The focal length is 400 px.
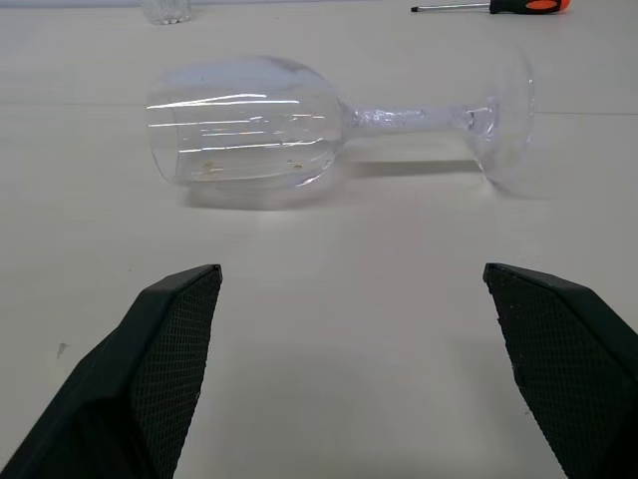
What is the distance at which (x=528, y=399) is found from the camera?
3.31 inches

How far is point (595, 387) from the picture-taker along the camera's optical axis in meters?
0.07

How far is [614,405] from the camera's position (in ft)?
0.20

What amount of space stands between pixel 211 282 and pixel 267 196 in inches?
5.57

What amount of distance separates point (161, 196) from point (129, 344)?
7.55 inches

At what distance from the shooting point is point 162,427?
0.07 metres

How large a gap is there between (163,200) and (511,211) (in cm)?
20.1

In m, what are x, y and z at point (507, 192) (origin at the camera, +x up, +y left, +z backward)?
(0.025, -0.112, -0.225)

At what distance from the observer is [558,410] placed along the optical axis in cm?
7.4

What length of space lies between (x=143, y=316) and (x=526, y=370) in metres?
0.08

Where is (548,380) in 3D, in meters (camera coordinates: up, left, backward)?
(-0.029, -0.047, -0.077)

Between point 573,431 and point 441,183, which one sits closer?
point 573,431

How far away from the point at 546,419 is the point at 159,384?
7.4 centimetres

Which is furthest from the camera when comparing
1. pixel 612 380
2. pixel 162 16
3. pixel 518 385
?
pixel 162 16

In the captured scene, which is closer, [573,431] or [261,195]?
[573,431]

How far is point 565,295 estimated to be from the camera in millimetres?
72

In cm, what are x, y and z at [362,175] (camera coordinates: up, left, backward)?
(3.7, -3.0, -23.9)

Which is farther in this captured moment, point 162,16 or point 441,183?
point 162,16

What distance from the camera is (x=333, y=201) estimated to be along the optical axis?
229 millimetres

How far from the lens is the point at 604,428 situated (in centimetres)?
6.3

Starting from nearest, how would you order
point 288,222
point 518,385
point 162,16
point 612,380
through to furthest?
point 612,380 → point 518,385 → point 288,222 → point 162,16

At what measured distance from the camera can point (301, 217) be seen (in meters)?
0.22
